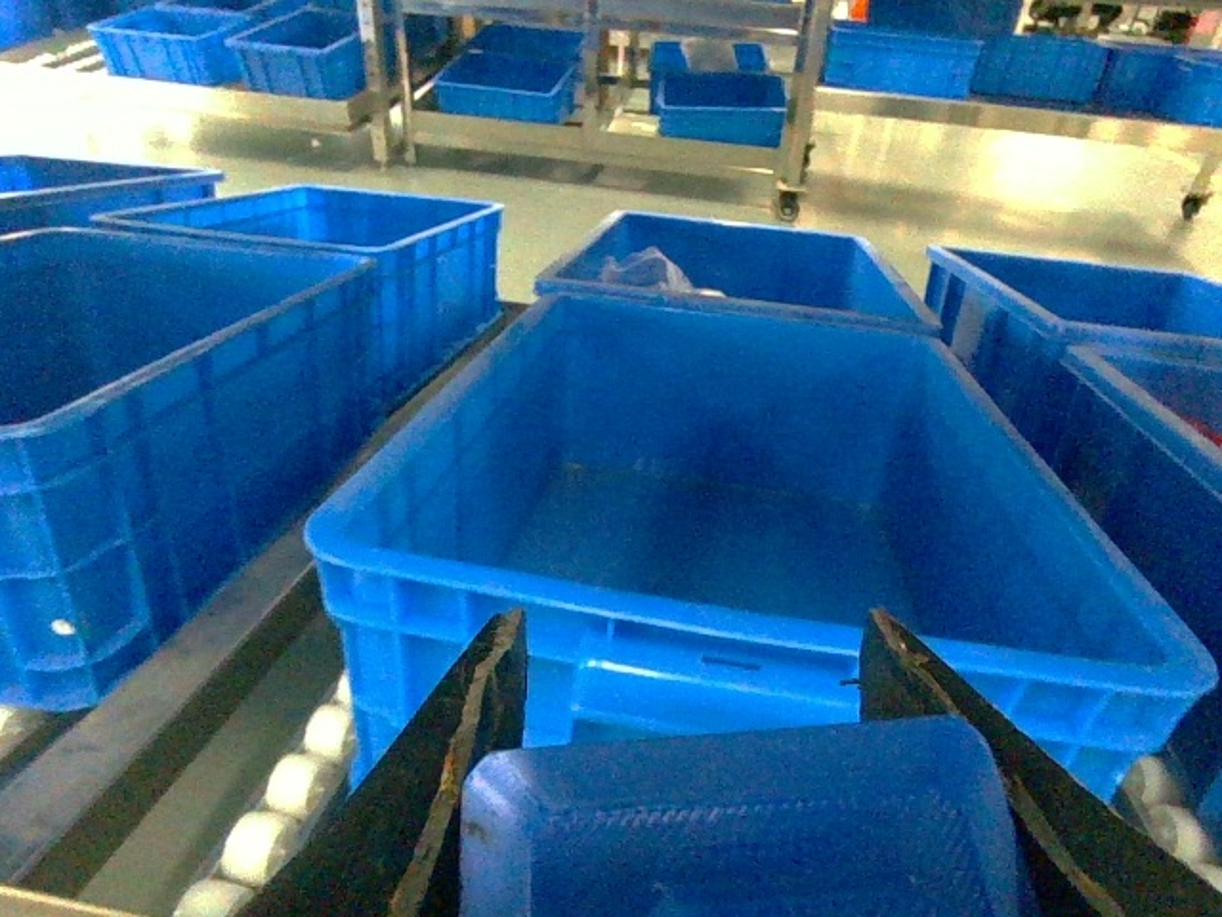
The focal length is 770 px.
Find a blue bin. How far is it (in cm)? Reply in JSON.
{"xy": [403, 518], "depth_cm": 35.2}
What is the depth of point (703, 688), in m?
0.255
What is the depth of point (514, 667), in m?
0.084
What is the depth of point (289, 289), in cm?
71.5
